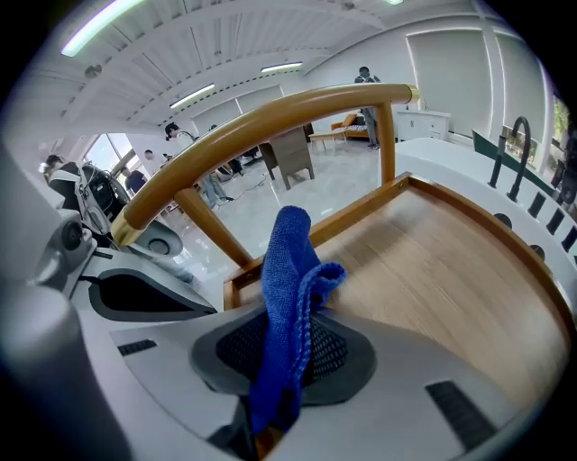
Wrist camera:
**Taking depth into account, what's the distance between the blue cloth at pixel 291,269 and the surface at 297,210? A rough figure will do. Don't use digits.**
Five centimetres.

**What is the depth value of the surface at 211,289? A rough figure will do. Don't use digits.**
One hundred fourteen centimetres.

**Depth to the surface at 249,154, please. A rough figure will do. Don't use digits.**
Four hundred seventeen centimetres.

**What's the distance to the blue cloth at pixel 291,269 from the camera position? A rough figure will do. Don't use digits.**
Ten centimetres.

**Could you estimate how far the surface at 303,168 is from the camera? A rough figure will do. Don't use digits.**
One hundred seventy-five centimetres.

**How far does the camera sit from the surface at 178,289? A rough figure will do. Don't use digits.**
Nine centimetres.

